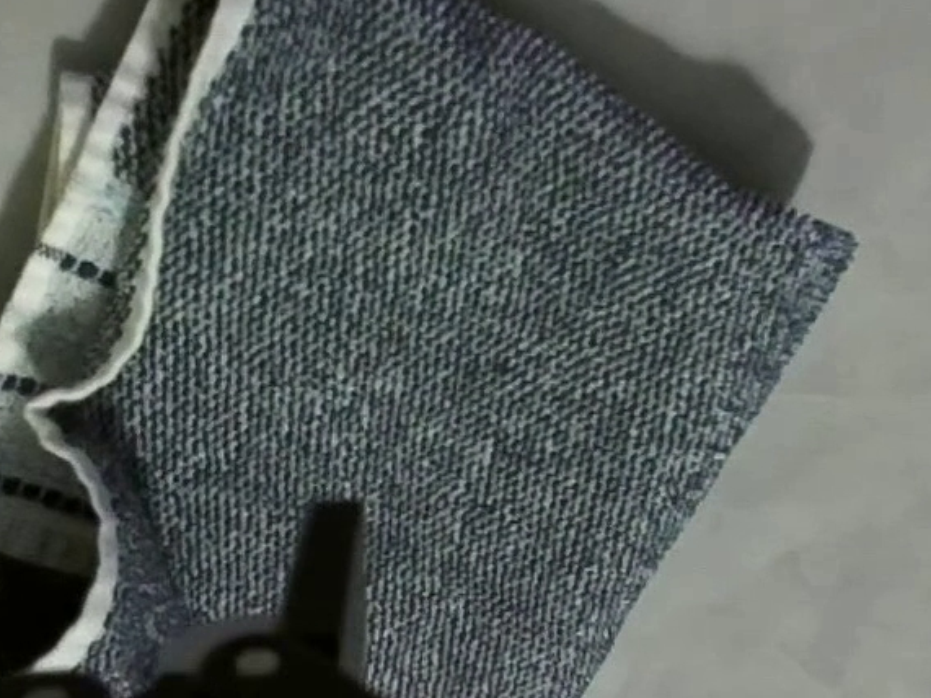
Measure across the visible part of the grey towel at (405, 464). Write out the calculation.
True span ≈ 19.7 cm
Edges: (38, 251), (634, 598)
Apparent span = sqrt((634 - 38)^2 + (598 - 251)^2) = 690 px
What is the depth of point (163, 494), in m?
0.323
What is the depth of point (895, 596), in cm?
45.5
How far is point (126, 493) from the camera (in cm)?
30.2
